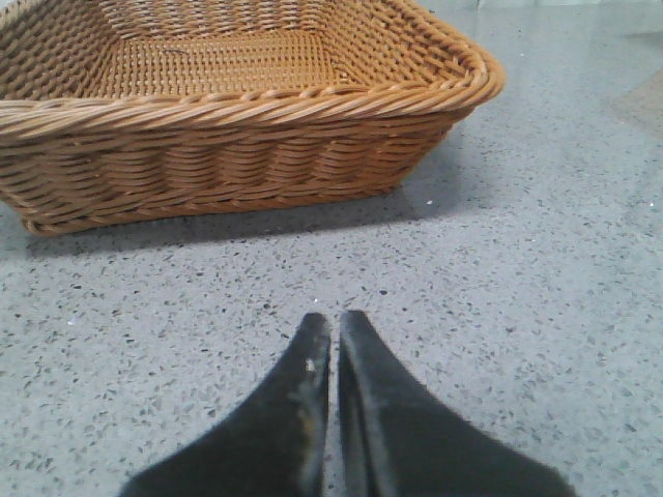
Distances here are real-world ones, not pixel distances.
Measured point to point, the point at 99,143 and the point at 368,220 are 0.116 metres apart.
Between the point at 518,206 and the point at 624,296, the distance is 0.067 metres.
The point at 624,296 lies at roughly 0.196 metres from the camera.
